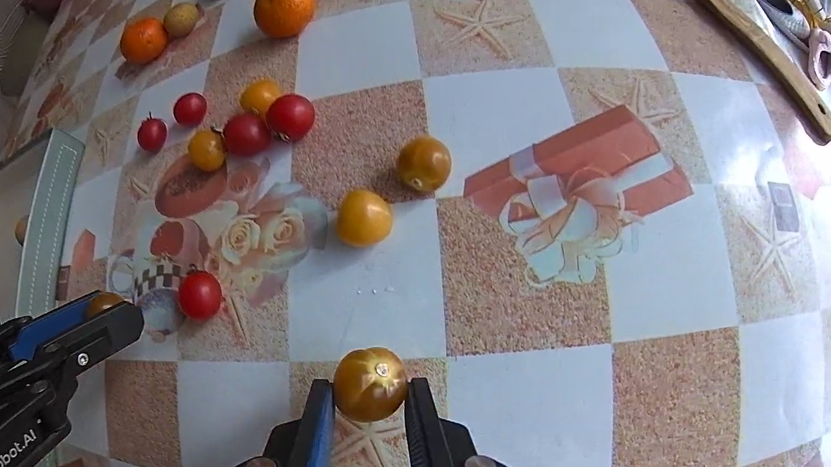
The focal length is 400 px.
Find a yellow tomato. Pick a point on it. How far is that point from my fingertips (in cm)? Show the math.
Where the fingertips would meet: at (370, 402), depth ~ 12.9 cm
Yellow tomato: at (371, 383), depth ~ 11.0 cm
Ahead = object depth - fingertip depth = 11.0 - 12.9 = -1.9 cm
Right of the fingertips ~ 0.0 cm
Down from the fingertips ~ -1.1 cm
Distance = sqrt(ahead**2 + right**2 + down**2) = sqrt((-1.9)**2 + 0.0**2 + (-1.1)**2) = 2.2 cm
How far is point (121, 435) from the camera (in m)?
0.188
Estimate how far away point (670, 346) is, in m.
0.121
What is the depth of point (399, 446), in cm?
14.6
